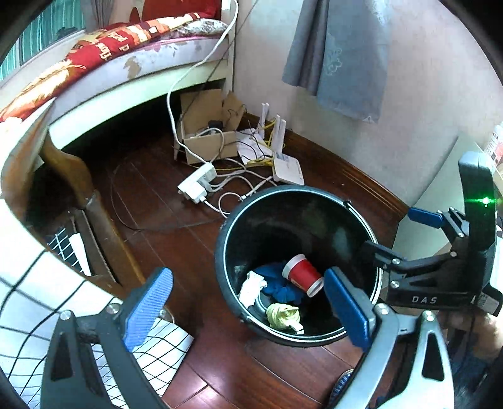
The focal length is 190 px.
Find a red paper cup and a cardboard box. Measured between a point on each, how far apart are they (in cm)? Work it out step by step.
Red paper cup: pixel (303, 275), depth ≈ 37.8 cm
Cardboard box: pixel (207, 138), depth ≈ 63.8 cm
Difference across the image ≈ 47.3 cm
Depth difference = 63.8 - 37.8 = 26.0 cm
Total distance = √(difference across the image² + depth difference²) = √(47.3² + 26.0²) = 54.0 cm
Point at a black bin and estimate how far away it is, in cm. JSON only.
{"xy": [226, 252], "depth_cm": 24.9}
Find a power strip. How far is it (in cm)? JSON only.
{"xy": [198, 184], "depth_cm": 56.7}
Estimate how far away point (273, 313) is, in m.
0.354
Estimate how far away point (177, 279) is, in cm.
44.4
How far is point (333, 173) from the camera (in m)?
0.691
